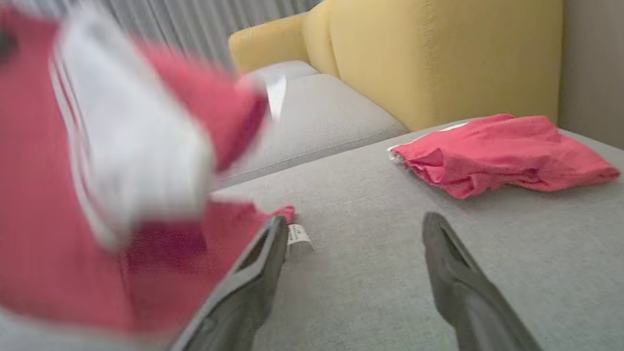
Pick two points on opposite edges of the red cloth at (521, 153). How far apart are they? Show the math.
Real size ~ 18.1 cm
Edge pixels: (399, 163), (588, 148)
Size in pixels = sqrt((588 - 399)**2 + (163 - 148)**2) = 190 px
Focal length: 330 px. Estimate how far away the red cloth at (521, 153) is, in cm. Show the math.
Depth = focal length * real size / size in pixels = 330 * 18.1 / 190 = 31.4 cm
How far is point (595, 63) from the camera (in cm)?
63.0
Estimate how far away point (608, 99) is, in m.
0.63
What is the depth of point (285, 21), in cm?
264.9
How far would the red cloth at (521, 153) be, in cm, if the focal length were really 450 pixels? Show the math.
Depth = focal length * real size / size in pixels = 450 * 18.1 / 190 = 42.9 cm
